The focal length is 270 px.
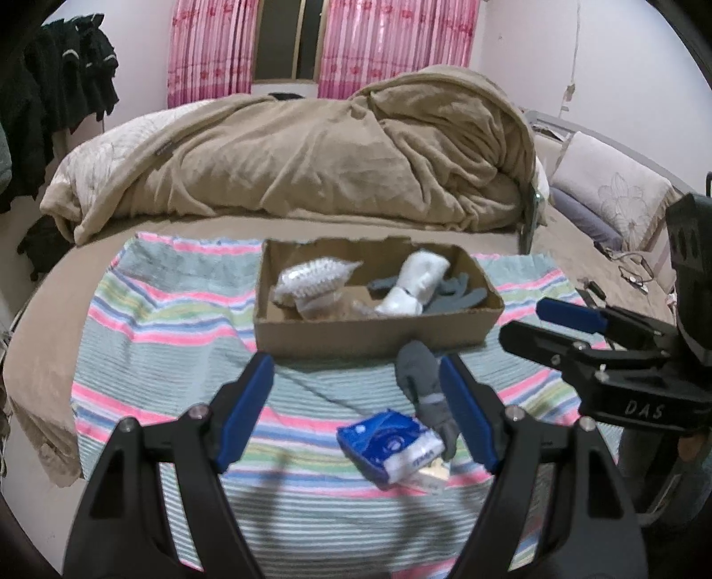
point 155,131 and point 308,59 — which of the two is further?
point 308,59

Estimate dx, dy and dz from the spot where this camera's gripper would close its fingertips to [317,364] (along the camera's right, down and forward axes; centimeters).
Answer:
(-3.5, 3.9, 12.6)

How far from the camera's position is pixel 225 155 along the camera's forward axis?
0.447 meters

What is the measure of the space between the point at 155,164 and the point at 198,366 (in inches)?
17.84

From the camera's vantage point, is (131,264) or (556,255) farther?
(556,255)

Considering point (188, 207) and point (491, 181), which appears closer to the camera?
point (188, 207)

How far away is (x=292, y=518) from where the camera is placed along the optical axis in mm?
123

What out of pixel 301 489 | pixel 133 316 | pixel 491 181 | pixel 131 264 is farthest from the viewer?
pixel 491 181

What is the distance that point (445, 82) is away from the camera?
45.0 centimetres

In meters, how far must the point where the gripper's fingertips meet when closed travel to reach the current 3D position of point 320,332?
0.101

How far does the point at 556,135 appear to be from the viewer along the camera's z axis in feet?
4.153

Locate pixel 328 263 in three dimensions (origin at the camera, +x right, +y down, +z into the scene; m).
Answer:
(-0.025, -0.025, 0.270)

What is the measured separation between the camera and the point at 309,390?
0.780 feet

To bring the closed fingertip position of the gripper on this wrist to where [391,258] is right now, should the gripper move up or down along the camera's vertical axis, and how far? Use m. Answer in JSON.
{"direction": "up", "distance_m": 0.073}

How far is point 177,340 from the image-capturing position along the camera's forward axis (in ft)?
0.847

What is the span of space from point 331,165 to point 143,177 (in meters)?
0.400

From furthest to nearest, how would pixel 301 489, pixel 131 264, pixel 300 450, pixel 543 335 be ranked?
pixel 131 264 → pixel 300 450 → pixel 301 489 → pixel 543 335

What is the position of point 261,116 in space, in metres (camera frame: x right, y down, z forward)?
(-0.241, -0.449, 0.579)

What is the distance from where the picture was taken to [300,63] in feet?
6.651

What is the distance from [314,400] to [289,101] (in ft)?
2.576

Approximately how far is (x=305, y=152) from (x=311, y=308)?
37.3cm

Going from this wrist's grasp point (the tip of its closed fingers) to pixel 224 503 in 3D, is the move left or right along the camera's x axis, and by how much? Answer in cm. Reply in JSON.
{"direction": "left", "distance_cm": 3.1}

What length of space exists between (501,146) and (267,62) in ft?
8.844

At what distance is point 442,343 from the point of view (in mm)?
276

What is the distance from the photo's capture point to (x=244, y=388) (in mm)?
86

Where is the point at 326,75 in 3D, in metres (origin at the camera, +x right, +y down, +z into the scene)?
(-0.263, -2.053, 2.036)

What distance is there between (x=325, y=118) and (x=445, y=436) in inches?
28.07
